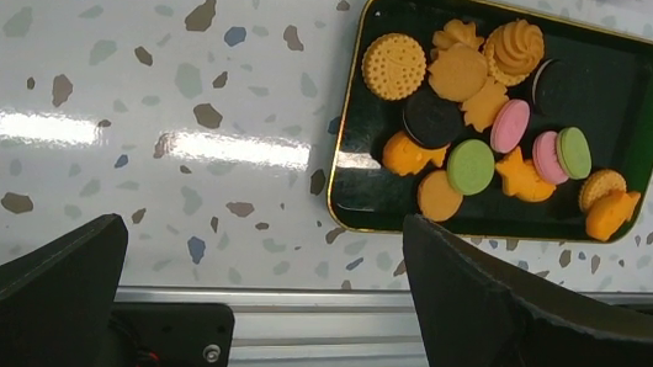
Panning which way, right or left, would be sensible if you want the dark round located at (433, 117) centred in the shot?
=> right
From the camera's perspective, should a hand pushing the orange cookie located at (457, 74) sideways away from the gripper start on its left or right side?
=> left
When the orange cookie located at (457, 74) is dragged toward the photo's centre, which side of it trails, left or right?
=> right
